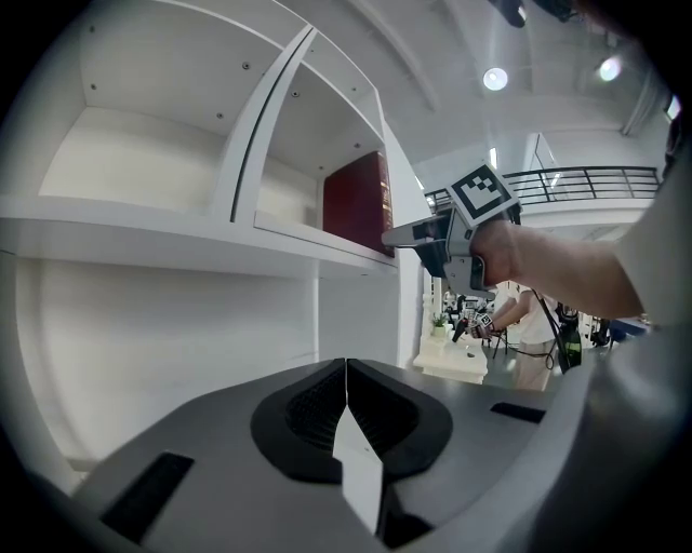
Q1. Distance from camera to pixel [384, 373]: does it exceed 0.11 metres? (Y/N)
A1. N

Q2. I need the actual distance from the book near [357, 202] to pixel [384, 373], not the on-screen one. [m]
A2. roughly 0.312 metres

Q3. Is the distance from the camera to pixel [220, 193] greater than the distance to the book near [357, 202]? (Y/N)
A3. N

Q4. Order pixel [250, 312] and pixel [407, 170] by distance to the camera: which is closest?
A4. Going with pixel [250, 312].

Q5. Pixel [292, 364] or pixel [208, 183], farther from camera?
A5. My answer is pixel [292, 364].

